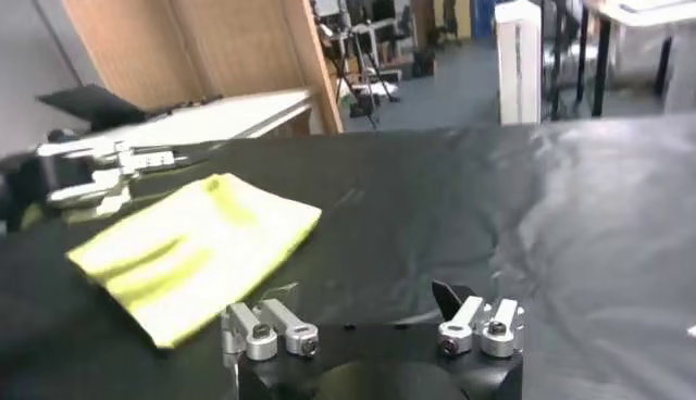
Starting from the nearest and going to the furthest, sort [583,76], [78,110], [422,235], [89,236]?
[422,235]
[89,236]
[78,110]
[583,76]

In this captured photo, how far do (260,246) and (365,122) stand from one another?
339.4cm

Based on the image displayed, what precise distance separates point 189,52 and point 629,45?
3.163 meters

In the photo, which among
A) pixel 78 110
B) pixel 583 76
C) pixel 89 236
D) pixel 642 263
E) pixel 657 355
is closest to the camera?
pixel 657 355

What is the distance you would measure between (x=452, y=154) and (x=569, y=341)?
0.321 m

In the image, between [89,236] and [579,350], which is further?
[89,236]

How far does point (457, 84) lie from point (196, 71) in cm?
304.2

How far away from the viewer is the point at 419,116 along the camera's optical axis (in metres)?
3.418

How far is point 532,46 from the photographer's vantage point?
1.003m

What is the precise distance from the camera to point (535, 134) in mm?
496

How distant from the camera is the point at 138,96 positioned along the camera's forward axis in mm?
2019

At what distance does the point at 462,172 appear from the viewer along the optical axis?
448mm

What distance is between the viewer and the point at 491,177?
16.54 inches

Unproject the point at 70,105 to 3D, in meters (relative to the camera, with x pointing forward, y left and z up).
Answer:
(1.439, 1.136, 0.406)

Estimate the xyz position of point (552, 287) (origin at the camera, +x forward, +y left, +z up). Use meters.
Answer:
(0.259, -0.148, -0.059)

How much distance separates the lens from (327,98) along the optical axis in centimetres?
124.7

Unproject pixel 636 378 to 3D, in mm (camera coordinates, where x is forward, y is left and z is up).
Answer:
(192, -156, -94)

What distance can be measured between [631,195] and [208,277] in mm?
405

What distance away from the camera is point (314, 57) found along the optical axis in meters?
1.210

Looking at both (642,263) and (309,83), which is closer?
(642,263)

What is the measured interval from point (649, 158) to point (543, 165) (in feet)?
0.335

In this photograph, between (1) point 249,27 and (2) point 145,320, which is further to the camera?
(1) point 249,27

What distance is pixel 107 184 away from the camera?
24.3 cm
